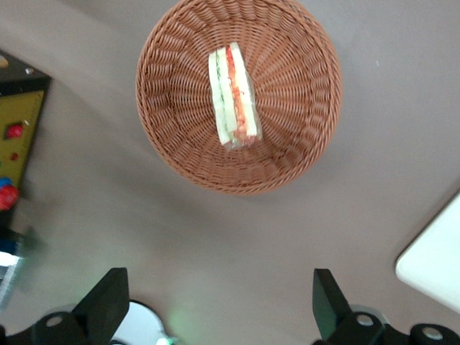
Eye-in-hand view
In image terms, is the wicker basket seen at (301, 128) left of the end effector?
Nope
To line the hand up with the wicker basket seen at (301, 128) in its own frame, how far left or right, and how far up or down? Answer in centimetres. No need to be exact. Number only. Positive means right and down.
[10, -6]
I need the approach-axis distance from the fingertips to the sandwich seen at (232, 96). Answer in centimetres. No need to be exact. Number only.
26
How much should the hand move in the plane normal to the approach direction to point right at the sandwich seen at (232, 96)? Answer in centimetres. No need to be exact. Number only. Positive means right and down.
[-1, -11]
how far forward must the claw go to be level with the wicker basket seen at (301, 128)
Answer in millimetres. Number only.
348
